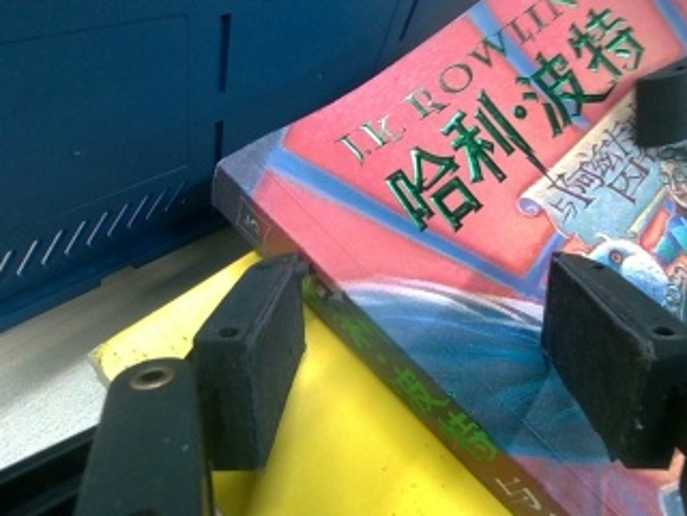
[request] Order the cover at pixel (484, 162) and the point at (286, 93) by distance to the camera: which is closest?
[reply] the cover at pixel (484, 162)
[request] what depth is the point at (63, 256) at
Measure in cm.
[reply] 14.6 cm
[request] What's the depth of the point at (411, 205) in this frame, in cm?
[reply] 10.4 cm
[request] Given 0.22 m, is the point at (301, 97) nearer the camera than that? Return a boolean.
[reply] true
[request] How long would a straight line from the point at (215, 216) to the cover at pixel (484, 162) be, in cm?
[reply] 10.5 cm
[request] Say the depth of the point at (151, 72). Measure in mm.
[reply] 118 mm
